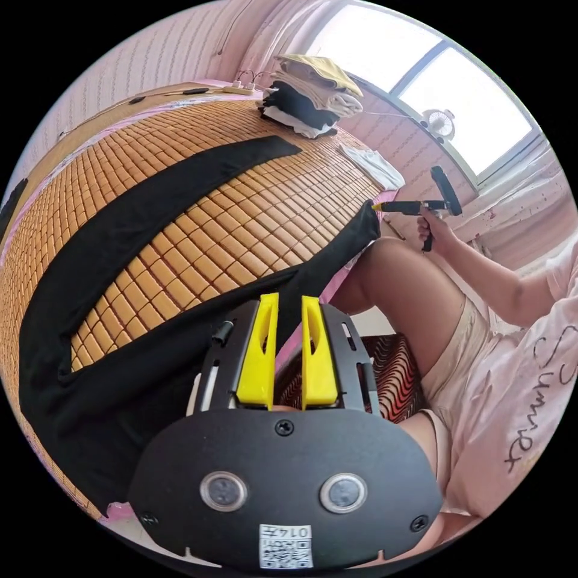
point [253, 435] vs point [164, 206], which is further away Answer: point [164, 206]
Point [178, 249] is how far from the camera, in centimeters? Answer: 23.3
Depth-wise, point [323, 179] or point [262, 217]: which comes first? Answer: point [262, 217]
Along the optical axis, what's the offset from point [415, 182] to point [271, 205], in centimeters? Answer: -80.4
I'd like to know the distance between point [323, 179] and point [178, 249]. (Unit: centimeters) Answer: 43.2
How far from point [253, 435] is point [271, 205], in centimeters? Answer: 36.5
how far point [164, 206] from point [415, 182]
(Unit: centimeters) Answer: 189.0
